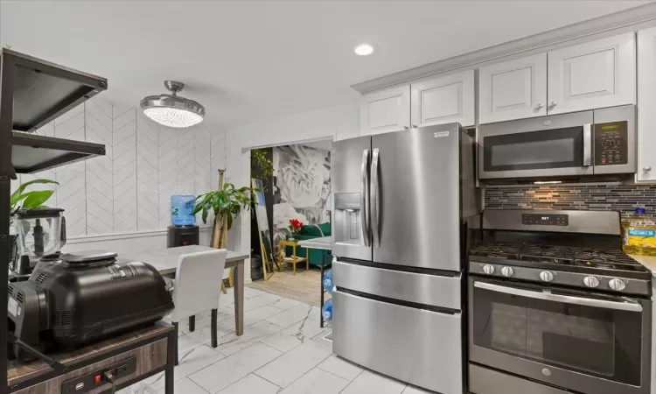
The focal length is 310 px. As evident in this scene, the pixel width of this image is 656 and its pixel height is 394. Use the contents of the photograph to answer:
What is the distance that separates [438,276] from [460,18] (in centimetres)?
160

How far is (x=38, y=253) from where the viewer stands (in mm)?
1215

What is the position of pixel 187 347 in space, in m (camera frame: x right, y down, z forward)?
(-1.24, 1.32, 2.75)

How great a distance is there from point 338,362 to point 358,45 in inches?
95.1

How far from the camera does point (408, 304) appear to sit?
217cm

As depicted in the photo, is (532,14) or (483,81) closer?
(532,14)

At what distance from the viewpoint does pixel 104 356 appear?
923mm

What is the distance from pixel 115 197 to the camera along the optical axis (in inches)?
148

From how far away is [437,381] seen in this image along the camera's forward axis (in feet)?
6.73

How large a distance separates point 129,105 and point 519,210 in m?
4.23

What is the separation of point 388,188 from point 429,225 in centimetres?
38

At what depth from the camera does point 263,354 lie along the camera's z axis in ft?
8.68

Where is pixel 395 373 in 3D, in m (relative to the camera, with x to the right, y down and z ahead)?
(0.48, 1.25, 2.21)

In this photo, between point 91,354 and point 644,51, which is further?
point 644,51

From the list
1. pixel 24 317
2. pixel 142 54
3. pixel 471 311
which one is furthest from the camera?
pixel 142 54

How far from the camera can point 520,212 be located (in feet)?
7.71

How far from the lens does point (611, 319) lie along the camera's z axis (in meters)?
1.62

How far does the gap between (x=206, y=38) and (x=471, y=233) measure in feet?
7.56

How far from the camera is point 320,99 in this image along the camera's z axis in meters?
3.41

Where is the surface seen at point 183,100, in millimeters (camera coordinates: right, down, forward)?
(-1304, -871, 2807)

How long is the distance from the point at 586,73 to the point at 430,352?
201 cm

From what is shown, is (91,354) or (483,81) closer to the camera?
(91,354)

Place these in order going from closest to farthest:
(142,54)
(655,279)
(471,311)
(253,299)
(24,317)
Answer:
(24,317), (655,279), (471,311), (142,54), (253,299)
